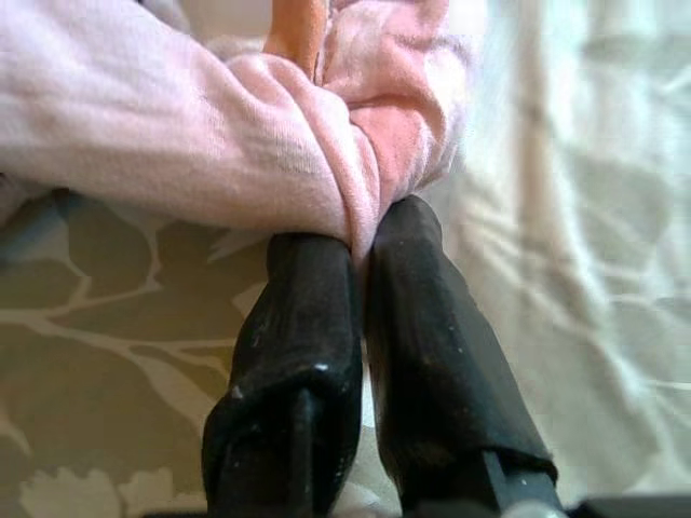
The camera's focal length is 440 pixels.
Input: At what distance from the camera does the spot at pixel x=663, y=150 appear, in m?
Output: 0.115 metres.
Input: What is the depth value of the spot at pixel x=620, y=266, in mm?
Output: 108 millimetres.
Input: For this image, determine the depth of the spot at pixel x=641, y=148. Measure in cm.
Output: 11.5 centimetres.
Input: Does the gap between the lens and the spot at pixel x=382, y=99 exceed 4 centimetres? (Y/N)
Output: Y.
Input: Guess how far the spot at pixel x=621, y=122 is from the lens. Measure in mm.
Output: 116 millimetres.
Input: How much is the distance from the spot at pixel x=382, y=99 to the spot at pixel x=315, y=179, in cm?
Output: 2.7 centimetres.
